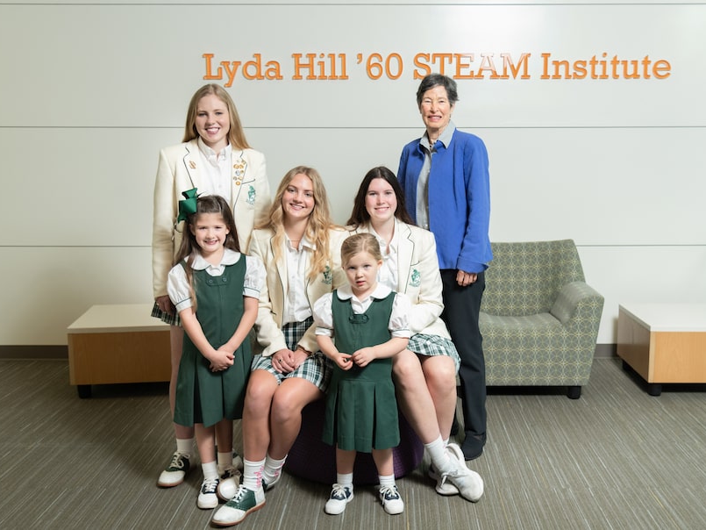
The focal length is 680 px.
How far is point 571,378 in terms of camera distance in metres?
3.73

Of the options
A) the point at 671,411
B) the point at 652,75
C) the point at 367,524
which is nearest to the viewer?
the point at 367,524

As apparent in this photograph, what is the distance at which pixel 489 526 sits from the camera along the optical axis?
2476mm

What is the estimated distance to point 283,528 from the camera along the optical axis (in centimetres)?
248

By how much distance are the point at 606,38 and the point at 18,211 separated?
3833 millimetres

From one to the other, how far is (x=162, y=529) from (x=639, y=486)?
6.12 feet

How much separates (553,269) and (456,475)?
1.81 m

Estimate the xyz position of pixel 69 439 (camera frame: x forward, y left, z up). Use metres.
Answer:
(3.28, 1.36, -0.84)

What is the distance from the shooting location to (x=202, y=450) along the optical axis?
8.86 ft

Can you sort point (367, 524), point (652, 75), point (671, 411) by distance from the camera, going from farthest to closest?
point (652, 75) > point (671, 411) > point (367, 524)

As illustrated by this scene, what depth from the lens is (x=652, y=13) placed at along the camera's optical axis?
4140 mm

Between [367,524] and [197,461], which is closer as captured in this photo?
[367,524]

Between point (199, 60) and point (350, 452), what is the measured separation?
8.79ft

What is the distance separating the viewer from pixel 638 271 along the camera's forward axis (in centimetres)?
441

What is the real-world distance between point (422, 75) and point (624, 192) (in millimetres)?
1482

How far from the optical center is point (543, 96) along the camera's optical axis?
4221 millimetres

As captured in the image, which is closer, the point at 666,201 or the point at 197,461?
the point at 197,461

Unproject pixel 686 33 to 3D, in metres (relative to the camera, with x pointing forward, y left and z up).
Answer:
(4.16, -2.03, 1.41)

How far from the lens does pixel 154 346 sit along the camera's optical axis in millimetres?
3853

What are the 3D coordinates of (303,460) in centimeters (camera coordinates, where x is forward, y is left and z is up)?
(283, 20, -81)

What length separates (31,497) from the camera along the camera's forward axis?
107 inches

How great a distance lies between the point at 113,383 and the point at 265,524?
1.90 m

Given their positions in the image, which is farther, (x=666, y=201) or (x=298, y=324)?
(x=666, y=201)
